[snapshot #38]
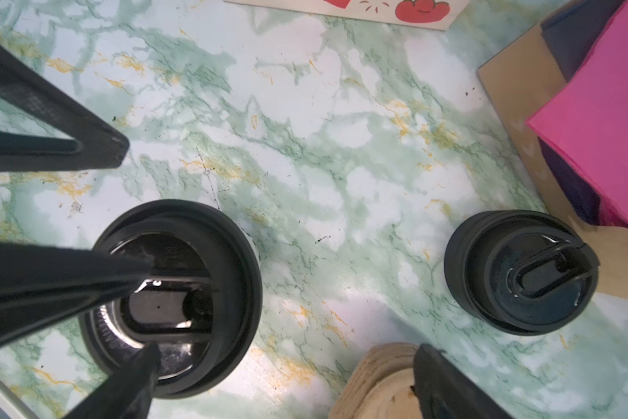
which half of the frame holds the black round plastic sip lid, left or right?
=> right
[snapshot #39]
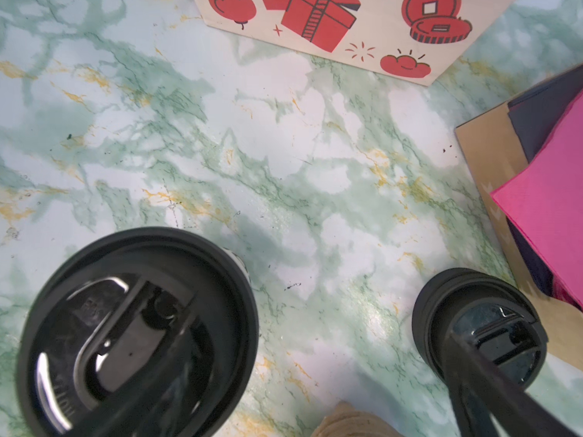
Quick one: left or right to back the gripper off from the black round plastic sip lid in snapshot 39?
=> right
